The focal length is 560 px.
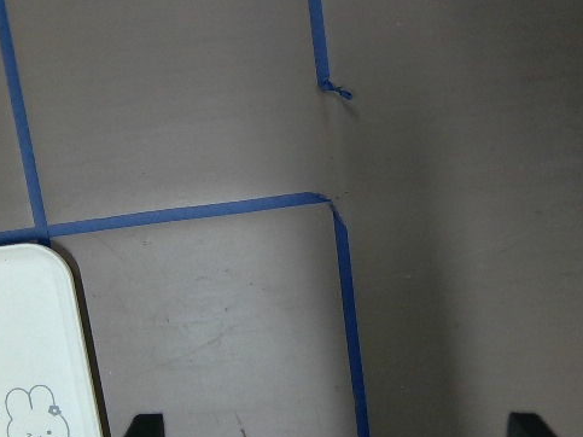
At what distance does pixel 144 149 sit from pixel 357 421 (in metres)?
0.29

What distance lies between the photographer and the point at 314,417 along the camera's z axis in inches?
18.64

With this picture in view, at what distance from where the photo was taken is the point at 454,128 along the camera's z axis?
0.44 metres

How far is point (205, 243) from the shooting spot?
1.487 ft

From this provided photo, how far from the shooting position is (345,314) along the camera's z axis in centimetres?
46.1

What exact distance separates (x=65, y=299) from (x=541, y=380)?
0.40 metres

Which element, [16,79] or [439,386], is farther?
[439,386]

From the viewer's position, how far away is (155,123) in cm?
44.0

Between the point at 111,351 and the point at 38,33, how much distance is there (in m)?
0.26

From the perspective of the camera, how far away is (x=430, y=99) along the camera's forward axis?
0.44 m

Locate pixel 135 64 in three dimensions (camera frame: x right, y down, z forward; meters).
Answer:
(-0.120, -0.119, 0.434)

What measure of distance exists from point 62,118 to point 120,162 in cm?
5.5

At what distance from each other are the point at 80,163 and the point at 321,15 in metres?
0.22

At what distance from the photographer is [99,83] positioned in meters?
0.44

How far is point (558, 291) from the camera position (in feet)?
1.50

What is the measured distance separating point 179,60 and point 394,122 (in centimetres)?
17.3

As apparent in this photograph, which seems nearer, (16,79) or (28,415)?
(16,79)

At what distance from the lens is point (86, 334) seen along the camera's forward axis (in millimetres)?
465

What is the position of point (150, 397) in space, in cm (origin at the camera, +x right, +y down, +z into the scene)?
(-11.9, 15.1, 47.2)

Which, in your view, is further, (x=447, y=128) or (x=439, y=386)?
(x=439, y=386)

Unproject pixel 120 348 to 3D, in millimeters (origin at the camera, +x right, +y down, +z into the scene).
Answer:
(-143, 108, 466)
